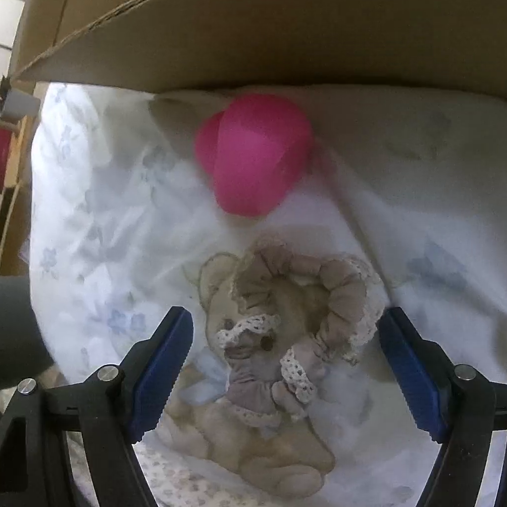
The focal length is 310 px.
what move in the camera's directions, left/right, up/down and forward/back, gets the pink soft ball located at [254, 160] to where the printed teddy bear located at [251, 449] is? Measure in centimetres.
Left: 0.8 cm; down: 12.9 cm; forward: 3.3 cm
The printed teddy bear doesn't move. Which direction in the frame, up or down, does the cardboard box located at [340, 28] have to travel to reach it?
Down
depth check: moving the cardboard box located at [340, 28] to the printed teddy bear, does it go closer to the camera or farther from it?
Farther
Assuming the camera doesn't move, which way should the cardboard box located at [340, 28] be pushed sideways so it sits in the horizontal centre of the image?
Left
Does the pink soft ball span more than 2 cm in width?
Yes
